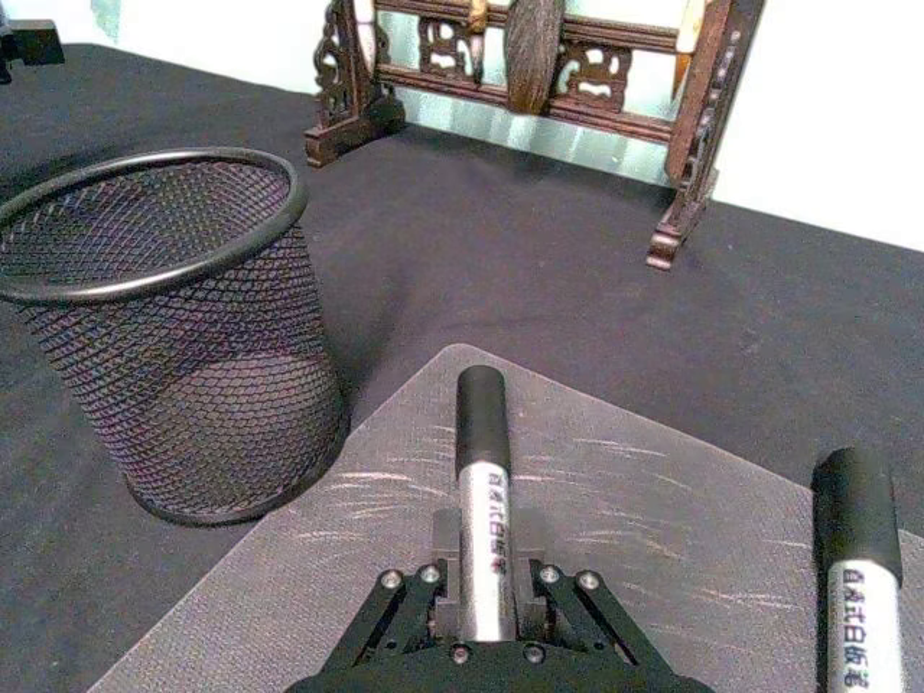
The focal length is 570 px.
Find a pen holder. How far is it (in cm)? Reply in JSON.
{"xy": [160, 340], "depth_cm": 14.0}
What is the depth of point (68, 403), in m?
0.23
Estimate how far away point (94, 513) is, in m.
0.19
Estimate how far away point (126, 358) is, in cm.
14.2
